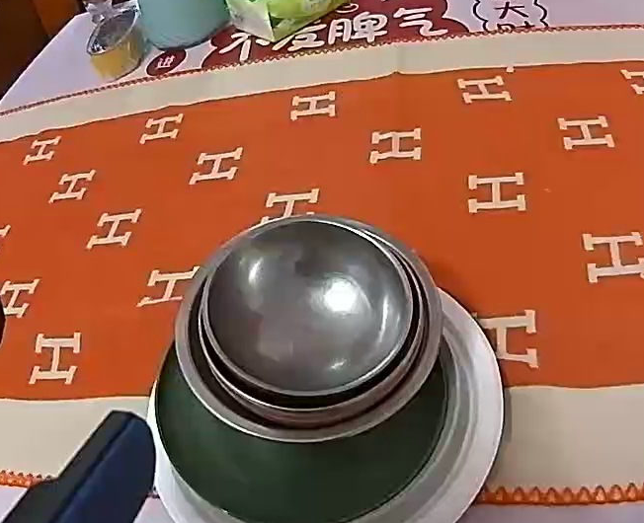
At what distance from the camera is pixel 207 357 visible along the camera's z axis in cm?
31.4

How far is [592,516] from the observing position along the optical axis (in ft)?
0.97

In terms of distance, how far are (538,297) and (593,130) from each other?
19.7 cm

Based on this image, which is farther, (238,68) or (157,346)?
(238,68)

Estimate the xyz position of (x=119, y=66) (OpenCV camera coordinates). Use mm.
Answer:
(-278, -255, 749)

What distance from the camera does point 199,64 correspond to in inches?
28.57

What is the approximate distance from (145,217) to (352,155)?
0.20 m

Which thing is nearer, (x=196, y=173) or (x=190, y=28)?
(x=196, y=173)

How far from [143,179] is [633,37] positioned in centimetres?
55.6

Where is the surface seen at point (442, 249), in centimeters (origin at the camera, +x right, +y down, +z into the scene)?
(9.1, -0.9, 44.7)

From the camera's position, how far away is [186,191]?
55.9 centimetres

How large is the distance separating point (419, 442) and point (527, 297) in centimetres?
14.2

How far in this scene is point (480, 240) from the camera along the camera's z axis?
443 millimetres

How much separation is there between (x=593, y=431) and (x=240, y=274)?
0.23 meters

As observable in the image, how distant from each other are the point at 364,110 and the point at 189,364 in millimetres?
348

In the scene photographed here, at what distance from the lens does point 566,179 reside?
46.4cm

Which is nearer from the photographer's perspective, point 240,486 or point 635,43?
point 240,486

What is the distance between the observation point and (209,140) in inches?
23.87

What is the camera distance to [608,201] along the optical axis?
438 mm

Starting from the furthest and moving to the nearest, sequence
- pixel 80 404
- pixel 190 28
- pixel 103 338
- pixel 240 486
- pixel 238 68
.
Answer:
pixel 190 28, pixel 238 68, pixel 103 338, pixel 80 404, pixel 240 486

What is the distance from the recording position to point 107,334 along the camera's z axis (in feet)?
1.53

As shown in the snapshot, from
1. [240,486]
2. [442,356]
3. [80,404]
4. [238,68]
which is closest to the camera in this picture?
[240,486]

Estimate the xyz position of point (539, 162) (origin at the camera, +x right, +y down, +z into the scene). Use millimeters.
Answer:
(184, -85, 485)
